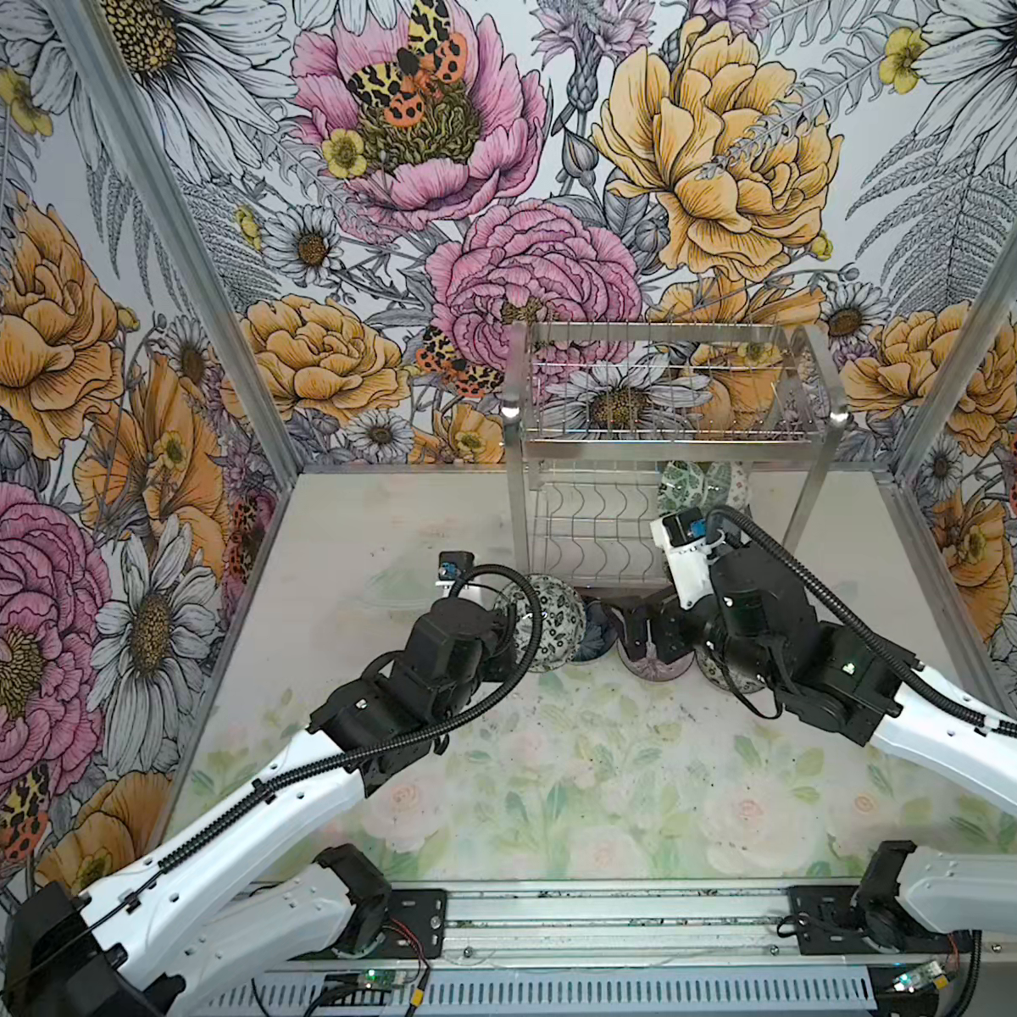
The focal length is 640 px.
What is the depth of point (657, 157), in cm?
85.8
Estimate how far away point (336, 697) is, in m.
0.543
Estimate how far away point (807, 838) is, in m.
0.821
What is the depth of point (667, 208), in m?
0.903
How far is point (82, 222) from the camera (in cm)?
75.1
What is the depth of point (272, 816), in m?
0.467
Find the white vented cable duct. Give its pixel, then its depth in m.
(807, 991), 0.719 m
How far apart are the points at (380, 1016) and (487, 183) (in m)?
1.020
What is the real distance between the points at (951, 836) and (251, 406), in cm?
122.9
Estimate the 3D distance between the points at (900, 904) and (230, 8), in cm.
119.8
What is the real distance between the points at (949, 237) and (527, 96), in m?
0.632
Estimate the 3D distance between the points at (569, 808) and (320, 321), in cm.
81.8
